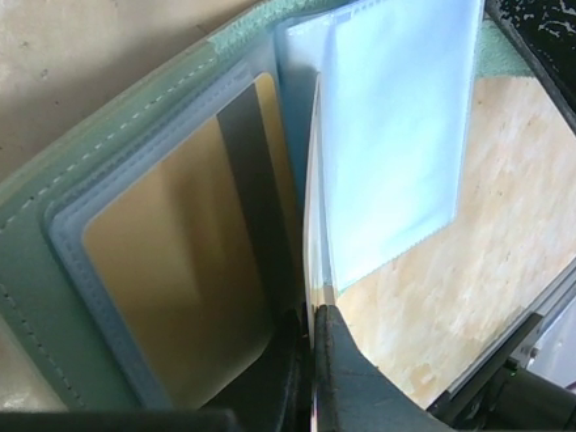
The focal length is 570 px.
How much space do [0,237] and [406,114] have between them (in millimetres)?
113

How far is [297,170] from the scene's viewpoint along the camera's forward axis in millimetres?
139

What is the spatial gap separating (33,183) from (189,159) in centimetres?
2.9

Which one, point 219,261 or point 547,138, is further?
point 547,138

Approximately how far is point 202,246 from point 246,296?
0.022 meters

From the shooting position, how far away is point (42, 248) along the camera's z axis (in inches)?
3.69

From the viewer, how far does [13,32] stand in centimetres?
8.7

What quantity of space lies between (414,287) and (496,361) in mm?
213

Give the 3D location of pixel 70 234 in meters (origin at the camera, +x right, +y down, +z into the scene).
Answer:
(-0.036, 0.003, 0.096)

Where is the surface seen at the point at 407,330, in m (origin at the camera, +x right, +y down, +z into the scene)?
(0.057, 0.055, 0.265)

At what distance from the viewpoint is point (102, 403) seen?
0.375 feet

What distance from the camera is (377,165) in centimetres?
16.7

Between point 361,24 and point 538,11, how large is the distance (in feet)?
0.275

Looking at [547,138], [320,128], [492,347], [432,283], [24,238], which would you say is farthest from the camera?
[492,347]

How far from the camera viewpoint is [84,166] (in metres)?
0.096

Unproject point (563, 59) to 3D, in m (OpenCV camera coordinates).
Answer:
(0.091, -0.052, 0.185)

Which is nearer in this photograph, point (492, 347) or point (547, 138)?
point (547, 138)

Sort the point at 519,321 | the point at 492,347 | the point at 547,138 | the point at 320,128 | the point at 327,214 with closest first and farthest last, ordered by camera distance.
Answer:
the point at 320,128
the point at 327,214
the point at 547,138
the point at 492,347
the point at 519,321

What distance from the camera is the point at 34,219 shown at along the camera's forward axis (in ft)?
0.302

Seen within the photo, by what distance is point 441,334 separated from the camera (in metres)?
0.311

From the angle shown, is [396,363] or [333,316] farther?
[396,363]

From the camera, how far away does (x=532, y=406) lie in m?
0.392
